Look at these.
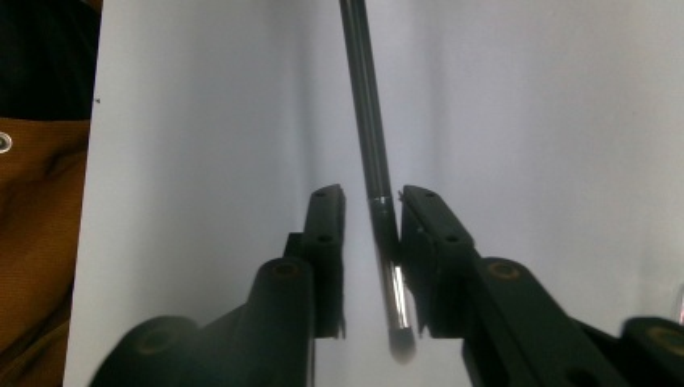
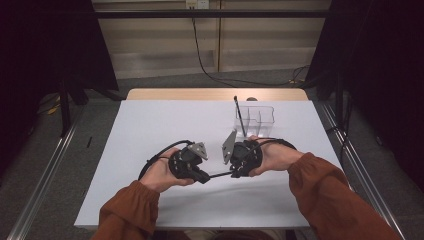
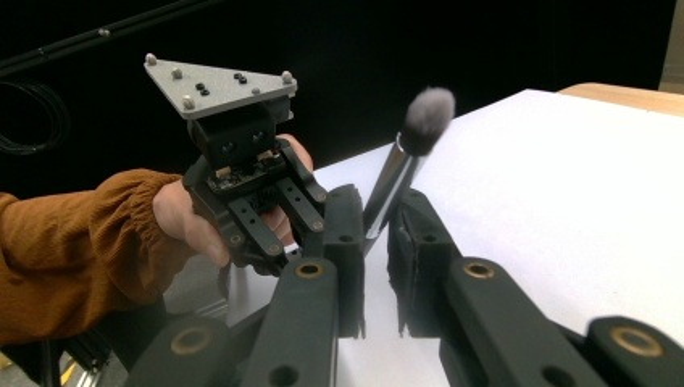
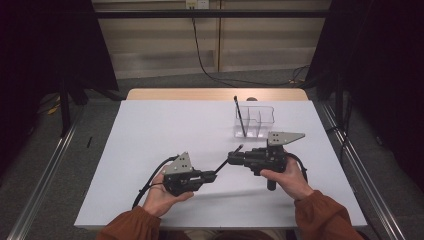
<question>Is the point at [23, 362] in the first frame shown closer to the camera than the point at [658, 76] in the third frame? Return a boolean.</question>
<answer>true</answer>
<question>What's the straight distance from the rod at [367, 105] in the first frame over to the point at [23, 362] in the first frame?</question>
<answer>258 mm</answer>
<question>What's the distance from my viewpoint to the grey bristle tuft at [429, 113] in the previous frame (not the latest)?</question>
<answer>71 mm</answer>
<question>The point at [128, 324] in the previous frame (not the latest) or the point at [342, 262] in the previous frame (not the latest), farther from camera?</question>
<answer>the point at [128, 324] in the previous frame (not the latest)</answer>
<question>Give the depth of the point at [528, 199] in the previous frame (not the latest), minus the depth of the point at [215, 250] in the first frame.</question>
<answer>158 mm</answer>
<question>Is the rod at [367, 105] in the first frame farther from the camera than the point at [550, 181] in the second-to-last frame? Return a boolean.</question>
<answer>false</answer>
